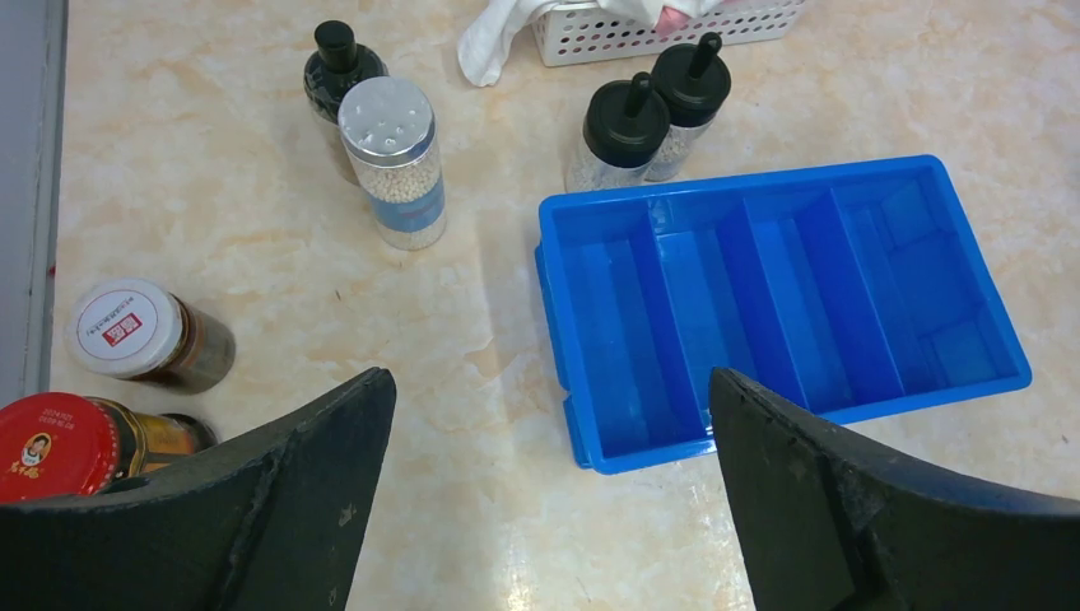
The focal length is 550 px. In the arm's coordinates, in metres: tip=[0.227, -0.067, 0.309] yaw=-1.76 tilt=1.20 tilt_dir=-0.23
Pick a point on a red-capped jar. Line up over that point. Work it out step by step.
Red-capped jar: pixel (56, 446)
Spot straight below the gripper: (504, 451)
Error right in the picture ≈ -0.230 m
Error up in the picture ≈ -0.010 m
Picture right, in the arm's axes = (cos(yaw), sin(yaw)) = (cos(-1.76), sin(-1.76)) = (-0.188, -0.982)
Picture up, in the arm's axes = (-sin(yaw), cos(yaw)) = (0.982, -0.188)
Move = error right × picture right + error up × picture up = -0.230 × (-0.188, -0.982) + (-0.010) × (0.982, -0.188) = (0.033, 0.228) m
Goal = tip + move = (0.227, -0.067) + (0.033, 0.228) = (0.260, 0.161) m
Length of the move = √(0.033² + 0.228²) = 0.230 m
Lined up before moving (within 0.02 m)? 0.230 ≥ 0.02, so no
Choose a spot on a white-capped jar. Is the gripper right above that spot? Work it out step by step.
White-capped jar: pixel (140, 334)
Spot straight below the gripper: (504, 451)
Error right in the picture ≈ -0.227 m
Error up in the picture ≈ 0.058 m
Picture right, in the arm's axes = (cos(yaw), sin(yaw)) = (cos(-1.76), sin(-1.76)) = (-0.188, -0.982)
Picture up, in the arm's axes = (-sin(yaw), cos(yaw)) = (0.982, -0.188)
Move = error right × picture right + error up × picture up = -0.227 × (-0.188, -0.982) + 0.058 × (0.982, -0.188) = (0.100, 0.212) m
Goal = tip + move = (0.227, -0.067) + (0.100, 0.212) = (0.327, 0.145) m
Length of the move = √(0.100² + 0.212²) = 0.234 m
Lined up (within 0.02 m)? 0.234 ≥ 0.02, so no
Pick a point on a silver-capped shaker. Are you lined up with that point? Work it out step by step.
Silver-capped shaker: pixel (394, 158)
Spot straight below the gripper: (504, 451)
Error right in the picture ≈ -0.077 m
Error up in the picture ≈ 0.158 m
Picture right, in the arm's axes = (cos(yaw), sin(yaw)) = (cos(-1.76), sin(-1.76)) = (-0.188, -0.982)
Picture up, in the arm's axes = (-sin(yaw), cos(yaw)) = (0.982, -0.188)
Move = error right × picture right + error up × picture up = -0.077 × (-0.188, -0.982) + 0.158 × (0.982, -0.188) = (0.170, 0.046) m
Goal = tip + move = (0.227, -0.067) + (0.170, 0.046) = (0.397, -0.021) m
Length of the move = √(0.170² + 0.046²) = 0.176 m
Lined up (within 0.02 m)? 0.176 ≥ 0.02, so no
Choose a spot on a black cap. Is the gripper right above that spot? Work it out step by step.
Black cap: pixel (338, 65)
Spot straight below the gripper: (504, 451)
Error right in the picture ≈ -0.124 m
Error up in the picture ≈ 0.238 m
Picture right, in the arm's axes = (cos(yaw), sin(yaw)) = (cos(-1.76), sin(-1.76)) = (-0.188, -0.982)
Picture up, in the arm's axes = (-sin(yaw), cos(yaw)) = (0.982, -0.188)
Move = error right × picture right + error up × picture up = -0.124 × (-0.188, -0.982) + 0.238 × (0.982, -0.188) = (0.257, 0.077) m
Goal = tip + move = (0.227, -0.067) + (0.257, 0.077) = (0.484, 0.010) m
Length of the move = √(0.257² + 0.077²) = 0.268 m
Lined up (within 0.02 m)? 0.268 ≥ 0.02, so no
